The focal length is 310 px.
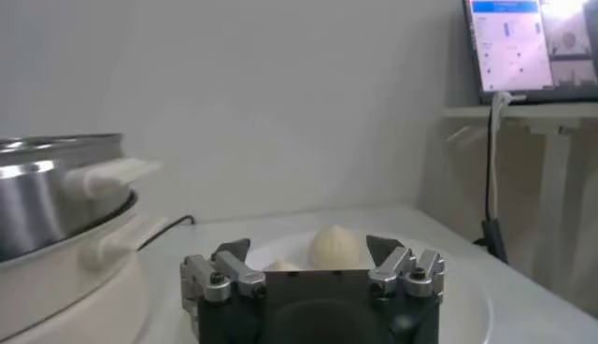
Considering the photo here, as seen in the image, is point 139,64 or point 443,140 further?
point 443,140

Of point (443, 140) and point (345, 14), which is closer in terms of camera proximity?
point (345, 14)

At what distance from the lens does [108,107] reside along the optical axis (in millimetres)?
569

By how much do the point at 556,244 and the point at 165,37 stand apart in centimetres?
83.4

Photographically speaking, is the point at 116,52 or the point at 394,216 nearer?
the point at 116,52

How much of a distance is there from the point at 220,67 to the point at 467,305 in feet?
1.809

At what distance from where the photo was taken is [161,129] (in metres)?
0.596

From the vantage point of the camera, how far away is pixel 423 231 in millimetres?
585

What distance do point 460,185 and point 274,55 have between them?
1.761 ft

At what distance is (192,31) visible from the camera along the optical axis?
0.572 metres

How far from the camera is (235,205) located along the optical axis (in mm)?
657

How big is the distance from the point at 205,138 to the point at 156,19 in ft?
0.751

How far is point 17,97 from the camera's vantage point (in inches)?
21.06

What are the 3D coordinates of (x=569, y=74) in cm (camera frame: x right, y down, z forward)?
(60.8, -23.1, 70.0)

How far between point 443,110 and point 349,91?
0.233m

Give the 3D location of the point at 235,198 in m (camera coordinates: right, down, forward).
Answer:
(-0.140, 0.048, 0.654)

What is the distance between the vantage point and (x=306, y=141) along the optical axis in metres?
0.661

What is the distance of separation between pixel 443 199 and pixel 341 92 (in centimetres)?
36.8

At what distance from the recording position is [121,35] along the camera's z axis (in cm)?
55.0

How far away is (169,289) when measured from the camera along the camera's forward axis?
1.383ft

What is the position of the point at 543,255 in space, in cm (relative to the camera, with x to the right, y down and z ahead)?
(47.7, 15.8, 60.8)
